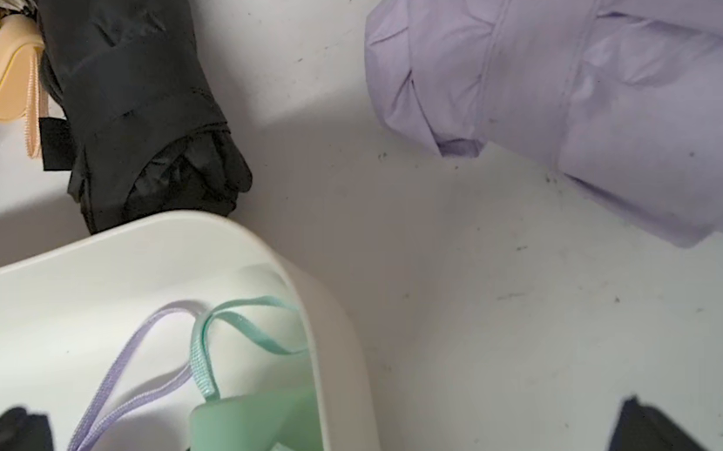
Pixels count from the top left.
[request] Depth difference? the spot at (191,100) vs. the spot at (13,419).
[A] 8.3 cm [B] 14.1 cm
[reply] B
[request] Depth difference? the spot at (505,447) vs. the loose lilac umbrella near (663,108).
[A] 2.8 cm [B] 4.6 cm
[reply] B
[request] Depth difference? the spot at (159,97) vs. the spot at (271,449).
[A] 3.7 cm [B] 2.0 cm
[reply] A
[request] Is the spot at (152,428) in excess of 50 cm from the lens?
[A] No [B] Yes
[reply] A
[request] Between the spot at (191,100) and the spot at (505,447), how far is it?
[A] 3.6 cm [B] 16.8 cm [C] 7.8 cm
[reply] B
[request] Please estimate how far the spot at (577,142) lies from the loose lilac umbrella near (663,108).
[A] 2.8 cm [B] 29.1 cm [C] 6.1 cm [D] 13.3 cm
[reply] A
[request] What's the depth of the spot at (577,142) in this frame?
[A] 13.9 cm [B] 6.9 cm [C] 19.7 cm [D] 9.8 cm
[reply] C
